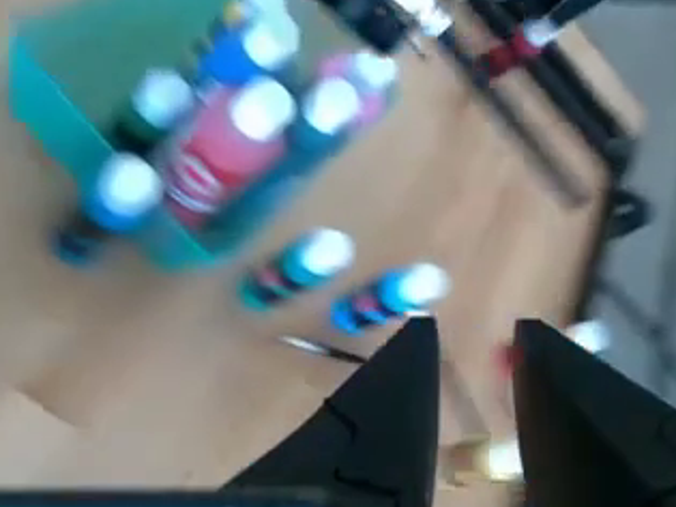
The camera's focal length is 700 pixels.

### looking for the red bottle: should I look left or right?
Left.

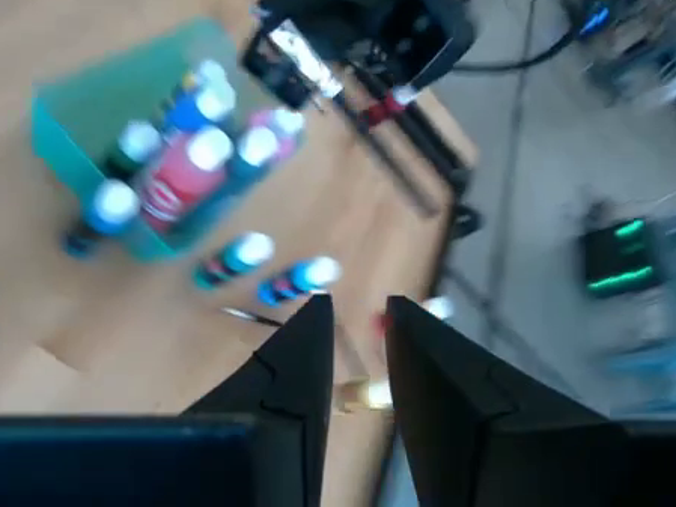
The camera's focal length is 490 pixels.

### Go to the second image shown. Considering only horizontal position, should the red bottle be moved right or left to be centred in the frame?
Right.

